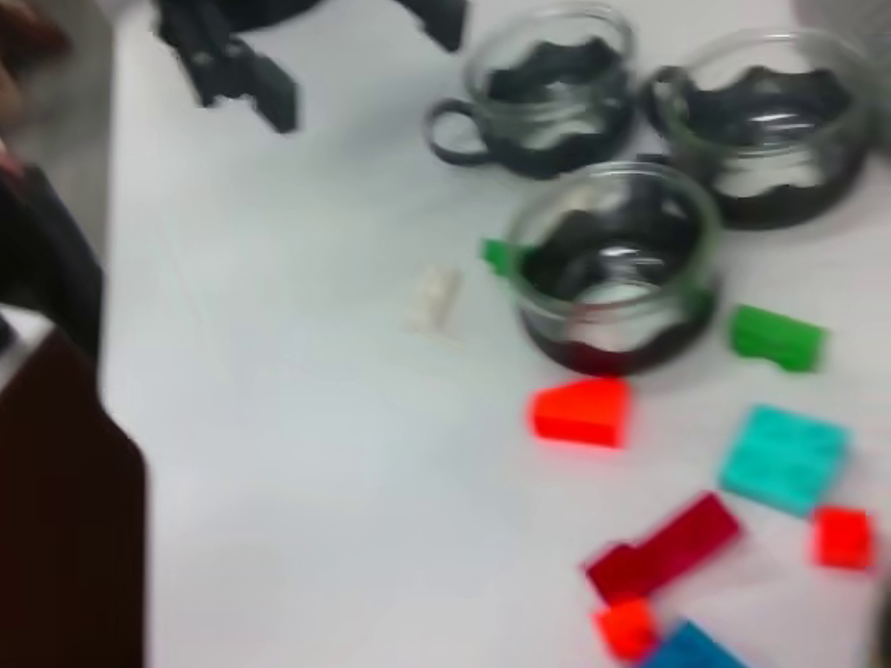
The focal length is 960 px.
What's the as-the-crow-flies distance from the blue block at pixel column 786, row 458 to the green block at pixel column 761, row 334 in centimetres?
5.2 cm.
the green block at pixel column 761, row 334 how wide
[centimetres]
1.6 cm.
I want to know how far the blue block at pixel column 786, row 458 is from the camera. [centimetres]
32.1 cm.
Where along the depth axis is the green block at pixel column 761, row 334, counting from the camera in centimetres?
35.3 cm.
